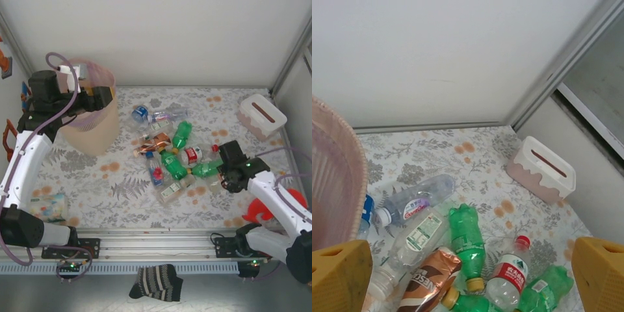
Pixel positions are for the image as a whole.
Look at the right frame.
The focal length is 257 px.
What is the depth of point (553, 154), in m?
0.78
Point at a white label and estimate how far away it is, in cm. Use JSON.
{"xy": [423, 234], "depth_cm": 43.3}
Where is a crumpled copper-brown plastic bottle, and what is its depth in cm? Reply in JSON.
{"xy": [431, 276], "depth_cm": 39.6}
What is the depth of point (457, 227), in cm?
49.6
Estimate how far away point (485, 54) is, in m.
0.66
